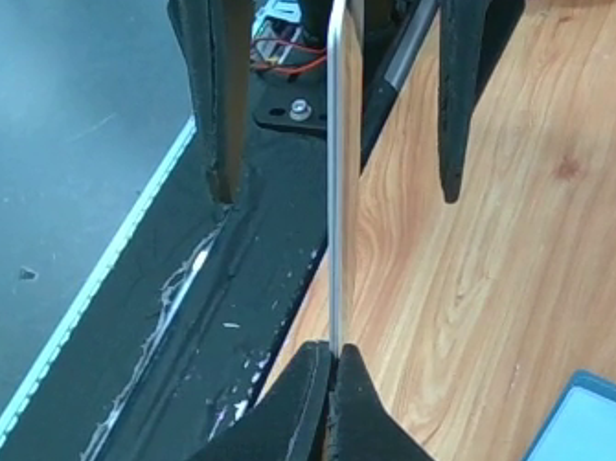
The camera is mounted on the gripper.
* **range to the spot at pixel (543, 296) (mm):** 383
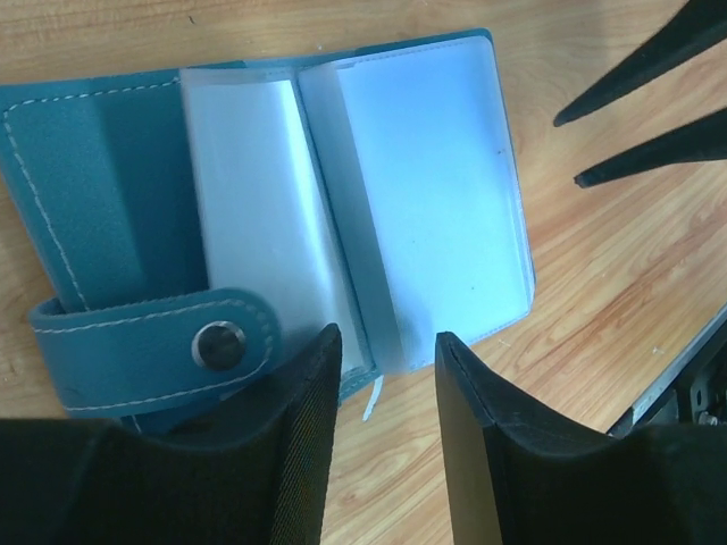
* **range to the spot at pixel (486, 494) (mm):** 72
